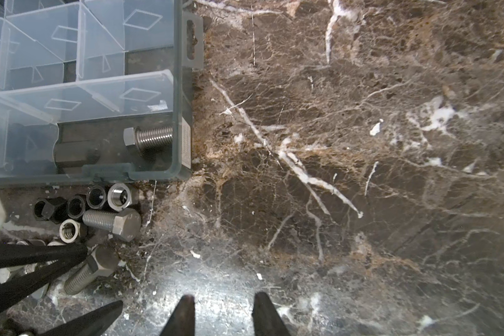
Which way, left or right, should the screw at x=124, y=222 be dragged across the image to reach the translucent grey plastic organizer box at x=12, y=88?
left
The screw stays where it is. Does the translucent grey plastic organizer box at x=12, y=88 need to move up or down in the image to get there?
down
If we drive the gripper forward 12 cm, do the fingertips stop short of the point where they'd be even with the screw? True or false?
False
